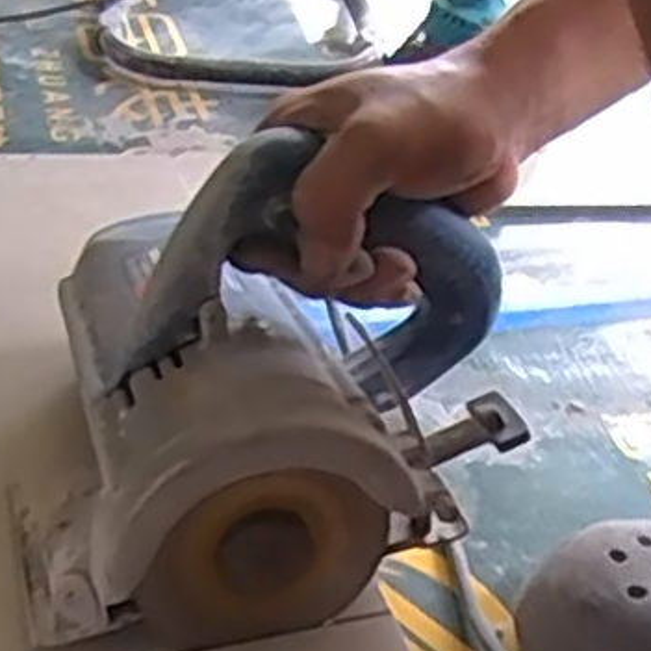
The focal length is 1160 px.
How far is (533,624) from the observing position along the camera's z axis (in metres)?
0.521

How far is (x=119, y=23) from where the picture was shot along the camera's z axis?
0.994m

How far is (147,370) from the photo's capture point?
1.442ft

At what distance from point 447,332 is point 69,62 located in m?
0.617

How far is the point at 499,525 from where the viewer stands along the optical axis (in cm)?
59.3

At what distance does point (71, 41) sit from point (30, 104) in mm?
142

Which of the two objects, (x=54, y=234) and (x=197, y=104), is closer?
(x=54, y=234)

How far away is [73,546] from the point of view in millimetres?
425

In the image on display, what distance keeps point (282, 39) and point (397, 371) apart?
64.7 cm

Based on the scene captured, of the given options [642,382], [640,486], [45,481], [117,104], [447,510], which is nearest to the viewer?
[447,510]

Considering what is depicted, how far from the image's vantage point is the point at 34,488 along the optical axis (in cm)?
50.6

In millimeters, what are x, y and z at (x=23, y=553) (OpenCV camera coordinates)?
(-122, 91, 470)

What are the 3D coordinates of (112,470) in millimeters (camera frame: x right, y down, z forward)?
(-76, 51, 417)

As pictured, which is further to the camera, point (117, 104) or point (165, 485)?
point (117, 104)

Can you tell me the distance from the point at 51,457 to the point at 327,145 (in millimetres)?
203

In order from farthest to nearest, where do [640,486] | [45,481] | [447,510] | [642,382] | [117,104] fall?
[117,104] → [642,382] → [640,486] → [45,481] → [447,510]

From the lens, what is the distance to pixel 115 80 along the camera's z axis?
37.80 inches

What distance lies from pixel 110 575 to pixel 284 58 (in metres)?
0.678

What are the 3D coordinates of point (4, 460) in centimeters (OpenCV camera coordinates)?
(-14.3, 6.1, 51.8)

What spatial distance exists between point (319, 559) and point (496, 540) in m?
0.163

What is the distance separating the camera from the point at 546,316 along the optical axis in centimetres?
74.2

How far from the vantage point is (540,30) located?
0.444 metres

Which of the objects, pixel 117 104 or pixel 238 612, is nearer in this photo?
pixel 238 612
